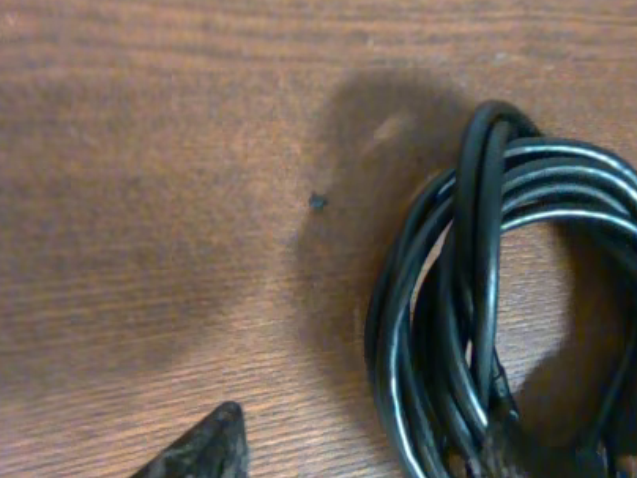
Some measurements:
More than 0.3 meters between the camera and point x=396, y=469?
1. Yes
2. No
2.

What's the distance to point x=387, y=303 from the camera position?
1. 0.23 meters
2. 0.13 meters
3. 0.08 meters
2.

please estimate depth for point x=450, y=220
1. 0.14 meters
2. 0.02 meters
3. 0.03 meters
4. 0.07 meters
1.

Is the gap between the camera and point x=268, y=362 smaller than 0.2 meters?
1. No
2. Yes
2.

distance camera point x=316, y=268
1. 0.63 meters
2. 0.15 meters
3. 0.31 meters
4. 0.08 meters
2.

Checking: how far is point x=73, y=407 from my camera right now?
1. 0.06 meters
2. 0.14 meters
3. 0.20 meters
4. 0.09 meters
2.

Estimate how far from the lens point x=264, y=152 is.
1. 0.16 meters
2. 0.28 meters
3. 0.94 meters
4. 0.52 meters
1.

